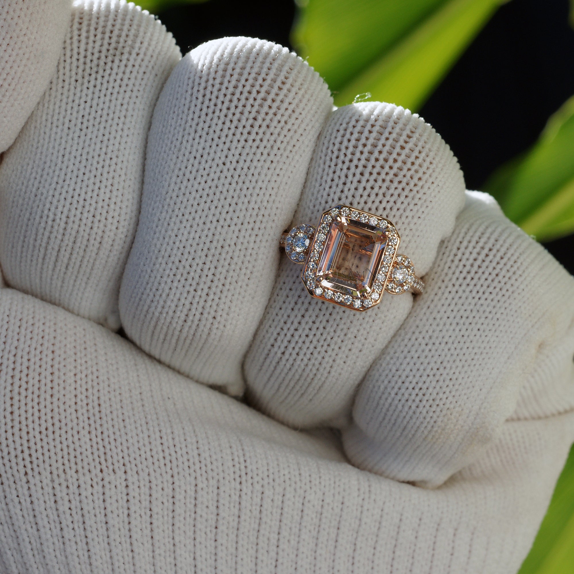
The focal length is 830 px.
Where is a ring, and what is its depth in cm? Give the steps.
Position in the image: (350, 258)
Edge pixels: (281, 235), (423, 283)
Size in pixels = √((423 − 281)² + (283 − 235)²) = 150 px
Actual size ≈ 1.9 cm
Distance from the camera = focal length × actual size ÷ size in pixels = 830 × 1.9 ÷ 150 = 10.5 cm
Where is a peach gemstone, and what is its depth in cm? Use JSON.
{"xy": [351, 257], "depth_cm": 10.7}
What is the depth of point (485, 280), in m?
0.112
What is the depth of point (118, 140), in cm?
10.9
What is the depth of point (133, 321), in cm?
11.2
